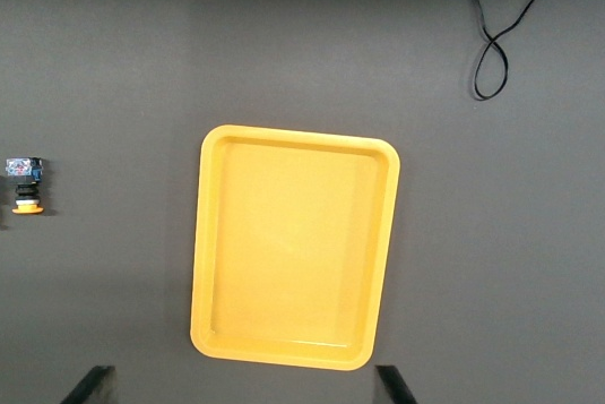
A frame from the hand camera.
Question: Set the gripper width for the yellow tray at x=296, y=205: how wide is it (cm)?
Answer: 26.3

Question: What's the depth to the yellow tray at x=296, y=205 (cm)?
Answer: 62.0

